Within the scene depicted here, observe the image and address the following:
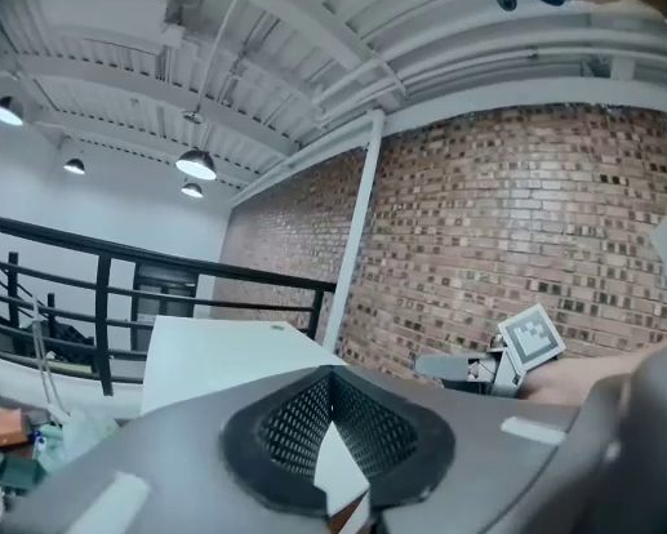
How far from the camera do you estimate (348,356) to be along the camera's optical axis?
4.728 feet

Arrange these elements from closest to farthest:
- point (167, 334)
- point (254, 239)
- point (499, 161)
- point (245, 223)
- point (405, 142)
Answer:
point (167, 334), point (499, 161), point (405, 142), point (254, 239), point (245, 223)

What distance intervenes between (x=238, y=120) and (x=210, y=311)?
5.176 m

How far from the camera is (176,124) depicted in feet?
8.128

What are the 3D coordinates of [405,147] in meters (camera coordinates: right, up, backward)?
(0.588, 0.978, -1.405)

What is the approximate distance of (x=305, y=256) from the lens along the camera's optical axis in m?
2.141

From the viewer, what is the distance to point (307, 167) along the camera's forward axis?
2521mm

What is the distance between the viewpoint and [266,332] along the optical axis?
792 millimetres

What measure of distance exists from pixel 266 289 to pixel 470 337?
8.097 ft

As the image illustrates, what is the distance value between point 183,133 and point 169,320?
13.697 feet

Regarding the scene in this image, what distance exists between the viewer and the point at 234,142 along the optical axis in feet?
10.122

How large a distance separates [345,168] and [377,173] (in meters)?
0.480

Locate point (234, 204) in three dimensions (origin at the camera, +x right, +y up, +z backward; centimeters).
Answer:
(-286.0, 182.2, -515.1)

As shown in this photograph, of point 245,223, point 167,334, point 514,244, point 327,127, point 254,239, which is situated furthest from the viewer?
point 245,223

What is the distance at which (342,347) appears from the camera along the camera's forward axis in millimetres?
1506

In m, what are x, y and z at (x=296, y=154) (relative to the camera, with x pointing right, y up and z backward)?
(-0.518, 1.577, -2.484)

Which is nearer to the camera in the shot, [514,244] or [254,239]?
[514,244]

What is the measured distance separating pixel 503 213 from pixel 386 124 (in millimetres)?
1363

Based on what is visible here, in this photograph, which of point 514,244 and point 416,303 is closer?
point 514,244

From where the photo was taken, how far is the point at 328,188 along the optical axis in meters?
2.073

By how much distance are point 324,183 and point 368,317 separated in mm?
1577

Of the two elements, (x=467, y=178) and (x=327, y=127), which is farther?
(x=327, y=127)

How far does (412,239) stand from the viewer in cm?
125.5
